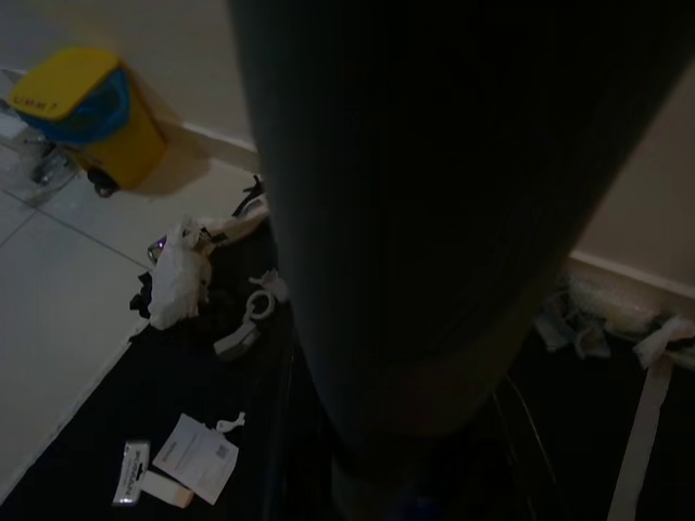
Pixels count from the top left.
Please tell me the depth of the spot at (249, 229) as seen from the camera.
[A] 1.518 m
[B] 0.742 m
[B]
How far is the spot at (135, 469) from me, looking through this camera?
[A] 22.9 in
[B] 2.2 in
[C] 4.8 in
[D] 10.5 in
[A]
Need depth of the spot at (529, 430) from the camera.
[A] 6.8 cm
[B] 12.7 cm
[A]
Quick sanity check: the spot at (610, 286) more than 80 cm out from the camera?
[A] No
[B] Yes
[A]
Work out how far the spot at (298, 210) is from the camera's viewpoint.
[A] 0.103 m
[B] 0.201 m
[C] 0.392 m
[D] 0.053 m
[D]
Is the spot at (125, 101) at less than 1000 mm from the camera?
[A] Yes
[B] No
[A]
